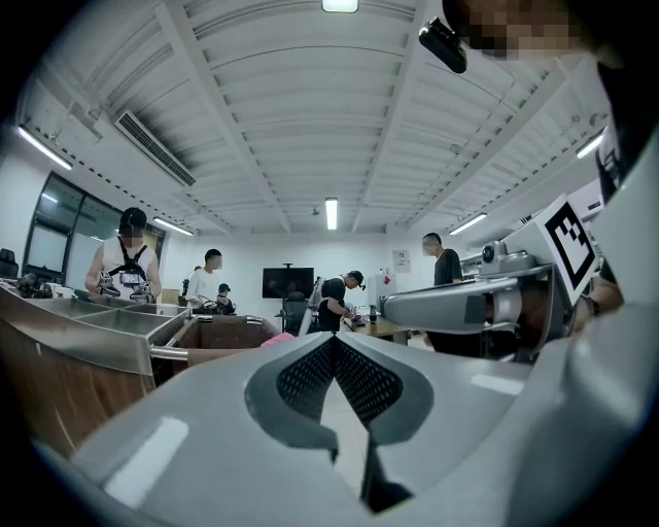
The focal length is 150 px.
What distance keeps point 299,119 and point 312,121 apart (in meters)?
0.155

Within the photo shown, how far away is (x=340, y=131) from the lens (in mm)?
1571

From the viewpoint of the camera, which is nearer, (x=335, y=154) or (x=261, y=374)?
(x=261, y=374)

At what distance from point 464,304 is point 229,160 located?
8.751ft

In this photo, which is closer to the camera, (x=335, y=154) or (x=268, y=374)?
(x=268, y=374)

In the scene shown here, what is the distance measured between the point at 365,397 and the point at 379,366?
2.8cm

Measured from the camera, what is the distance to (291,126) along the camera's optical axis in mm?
1461

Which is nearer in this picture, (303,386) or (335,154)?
(303,386)

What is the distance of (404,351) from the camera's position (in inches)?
2.75

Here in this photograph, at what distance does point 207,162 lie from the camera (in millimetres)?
1686

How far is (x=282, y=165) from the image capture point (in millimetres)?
2001

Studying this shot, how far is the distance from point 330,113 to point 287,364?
2.105 metres

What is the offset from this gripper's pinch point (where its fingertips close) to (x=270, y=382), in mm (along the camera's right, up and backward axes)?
(-32, 3, 59)

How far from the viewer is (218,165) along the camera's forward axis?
179.3 cm

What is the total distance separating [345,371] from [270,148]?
2350 mm

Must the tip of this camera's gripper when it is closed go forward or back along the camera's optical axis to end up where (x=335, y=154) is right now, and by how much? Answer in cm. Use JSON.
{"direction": "forward", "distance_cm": 179.7}

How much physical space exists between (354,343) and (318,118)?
6.916 feet

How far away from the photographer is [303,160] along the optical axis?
1956 millimetres

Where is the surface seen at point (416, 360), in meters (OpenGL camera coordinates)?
(0.041, -0.048, -0.059)

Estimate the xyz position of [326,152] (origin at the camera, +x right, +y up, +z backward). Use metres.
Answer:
(-0.027, 1.437, -1.871)

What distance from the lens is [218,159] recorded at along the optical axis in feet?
5.573

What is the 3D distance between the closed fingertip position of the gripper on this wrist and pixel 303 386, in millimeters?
49

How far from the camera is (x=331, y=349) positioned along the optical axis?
96mm

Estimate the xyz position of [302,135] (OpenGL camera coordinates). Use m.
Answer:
(-0.326, 1.509, -1.594)
